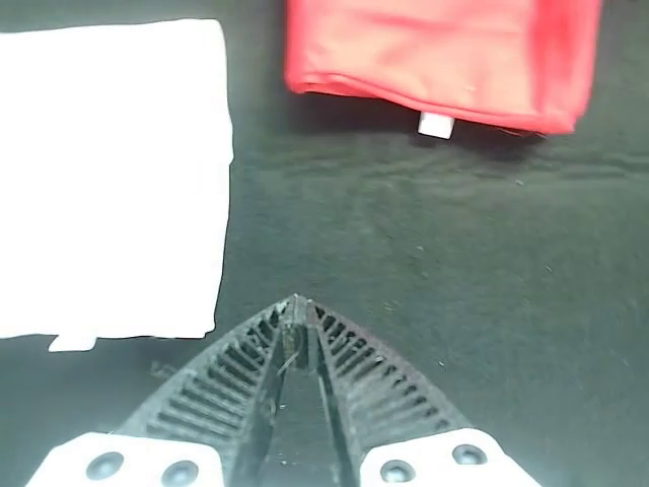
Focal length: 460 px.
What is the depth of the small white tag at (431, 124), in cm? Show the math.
Physical size ≈ 2.0 cm
Edges: (419, 122), (452, 129)
Apparent size = sqrt((452 - 419)^2 + (129 - 122)^2) = 34 px
Distance = focal length * physical size / apparent size = 460 * 2.0 / 34 = 27.1 cm
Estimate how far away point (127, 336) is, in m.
0.23
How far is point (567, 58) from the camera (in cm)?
23.9
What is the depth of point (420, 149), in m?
0.26
